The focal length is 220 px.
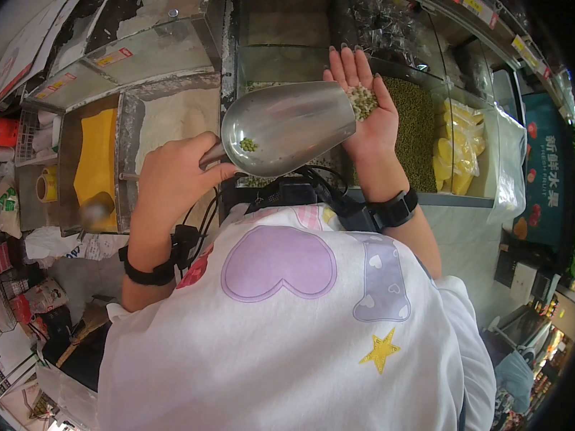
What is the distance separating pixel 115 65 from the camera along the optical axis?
0.954 feet

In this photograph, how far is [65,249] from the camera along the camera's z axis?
2.701ft

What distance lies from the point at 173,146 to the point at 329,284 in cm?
18.6

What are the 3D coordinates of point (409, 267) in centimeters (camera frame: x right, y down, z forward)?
(10.2, 4.2, 16.0)

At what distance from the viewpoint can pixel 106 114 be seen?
1.680 ft

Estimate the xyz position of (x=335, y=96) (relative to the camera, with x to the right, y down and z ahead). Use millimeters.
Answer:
(59, -137, 225)

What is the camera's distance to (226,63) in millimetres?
370

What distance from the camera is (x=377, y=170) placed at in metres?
0.244

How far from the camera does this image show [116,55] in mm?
258

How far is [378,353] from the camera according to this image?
12.5 cm

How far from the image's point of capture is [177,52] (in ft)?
1.069

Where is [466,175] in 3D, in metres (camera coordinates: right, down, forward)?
(0.605, -0.132, 0.550)

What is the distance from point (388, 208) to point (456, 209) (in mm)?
1476

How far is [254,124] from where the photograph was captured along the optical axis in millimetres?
244
